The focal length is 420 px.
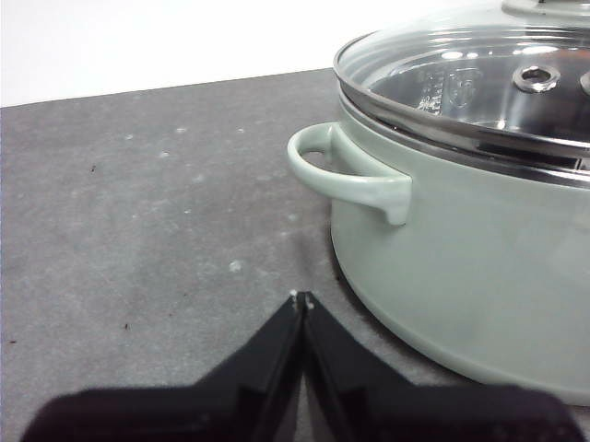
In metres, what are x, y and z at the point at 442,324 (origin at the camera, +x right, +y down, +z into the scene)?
(0.069, 0.051, 0.206)

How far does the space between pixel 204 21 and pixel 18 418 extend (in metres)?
0.604

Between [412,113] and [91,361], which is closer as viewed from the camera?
[412,113]

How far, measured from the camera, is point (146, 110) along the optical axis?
615 mm

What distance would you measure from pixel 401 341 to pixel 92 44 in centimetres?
64.5

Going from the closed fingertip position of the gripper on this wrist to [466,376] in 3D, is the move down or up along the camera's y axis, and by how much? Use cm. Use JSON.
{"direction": "down", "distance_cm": 5.4}

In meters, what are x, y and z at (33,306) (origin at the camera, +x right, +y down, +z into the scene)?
(-0.193, 0.061, 0.302)

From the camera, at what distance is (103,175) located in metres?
0.459

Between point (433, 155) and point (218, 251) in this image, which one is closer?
point (433, 155)

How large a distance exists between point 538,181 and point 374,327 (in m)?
0.151

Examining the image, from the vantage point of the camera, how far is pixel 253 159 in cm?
46.9

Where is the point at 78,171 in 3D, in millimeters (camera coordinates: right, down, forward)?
(-249, -56, 471)

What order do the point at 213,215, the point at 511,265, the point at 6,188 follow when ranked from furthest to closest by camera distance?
the point at 6,188, the point at 213,215, the point at 511,265

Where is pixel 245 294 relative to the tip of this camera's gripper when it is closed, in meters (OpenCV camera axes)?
(-0.040, 0.025, 0.167)

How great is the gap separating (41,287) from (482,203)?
31.3 centimetres

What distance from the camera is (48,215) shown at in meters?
0.399

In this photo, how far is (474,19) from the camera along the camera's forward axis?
12.40 inches

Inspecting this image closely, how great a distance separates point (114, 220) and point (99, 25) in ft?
1.336

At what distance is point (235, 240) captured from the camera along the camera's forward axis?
351mm

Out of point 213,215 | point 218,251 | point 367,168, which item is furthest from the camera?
point 213,215

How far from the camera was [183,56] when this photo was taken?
2.241ft

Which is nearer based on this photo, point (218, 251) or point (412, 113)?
point (412, 113)

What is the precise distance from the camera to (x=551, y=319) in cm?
17.2

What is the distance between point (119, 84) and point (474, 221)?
67.1cm

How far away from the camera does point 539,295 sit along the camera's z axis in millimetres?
169

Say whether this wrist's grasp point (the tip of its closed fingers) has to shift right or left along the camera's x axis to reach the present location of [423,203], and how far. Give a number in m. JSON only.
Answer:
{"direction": "right", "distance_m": 0.053}

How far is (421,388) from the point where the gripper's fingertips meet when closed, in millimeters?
77
